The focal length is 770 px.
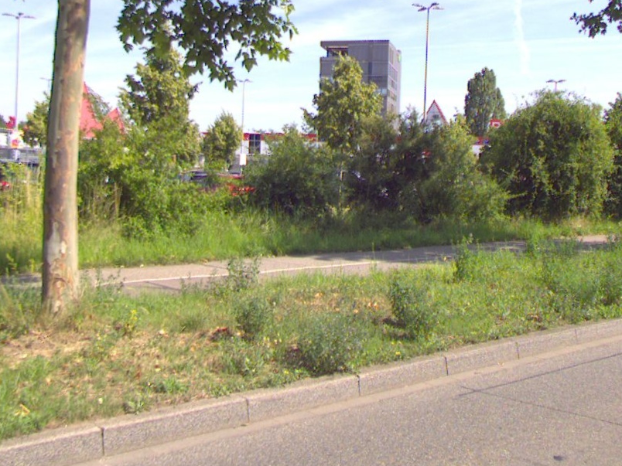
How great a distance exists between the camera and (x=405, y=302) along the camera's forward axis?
7072 millimetres

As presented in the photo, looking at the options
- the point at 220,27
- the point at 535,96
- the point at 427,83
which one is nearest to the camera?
the point at 220,27

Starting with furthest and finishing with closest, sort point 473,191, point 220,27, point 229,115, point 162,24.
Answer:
1. point 229,115
2. point 473,191
3. point 162,24
4. point 220,27

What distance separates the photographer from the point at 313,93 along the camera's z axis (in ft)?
95.4

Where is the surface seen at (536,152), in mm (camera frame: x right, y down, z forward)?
(6740, -2316, 22896)

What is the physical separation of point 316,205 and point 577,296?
31.6 ft

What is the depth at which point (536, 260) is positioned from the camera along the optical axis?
11770 mm

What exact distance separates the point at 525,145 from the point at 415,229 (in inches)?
249

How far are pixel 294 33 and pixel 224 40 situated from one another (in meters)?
1.04

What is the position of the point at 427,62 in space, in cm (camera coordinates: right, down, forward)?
(748, -1056, 4871)

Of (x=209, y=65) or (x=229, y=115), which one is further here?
(x=229, y=115)

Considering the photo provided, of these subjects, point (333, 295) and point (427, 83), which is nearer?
point (333, 295)

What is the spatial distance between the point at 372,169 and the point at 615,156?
10702 millimetres

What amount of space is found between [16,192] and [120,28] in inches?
234

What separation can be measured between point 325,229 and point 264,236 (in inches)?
89.6

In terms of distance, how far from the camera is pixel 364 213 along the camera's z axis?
18828mm

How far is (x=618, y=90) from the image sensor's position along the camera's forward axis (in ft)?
103

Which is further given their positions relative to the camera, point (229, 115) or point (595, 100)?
point (229, 115)

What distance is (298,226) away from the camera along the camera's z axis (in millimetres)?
17029

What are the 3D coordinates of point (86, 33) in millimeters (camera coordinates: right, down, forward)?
(-1756, -1505, 5924)

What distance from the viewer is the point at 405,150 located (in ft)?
64.5

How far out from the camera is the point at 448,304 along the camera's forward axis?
8181 mm

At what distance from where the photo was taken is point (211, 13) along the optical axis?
848cm
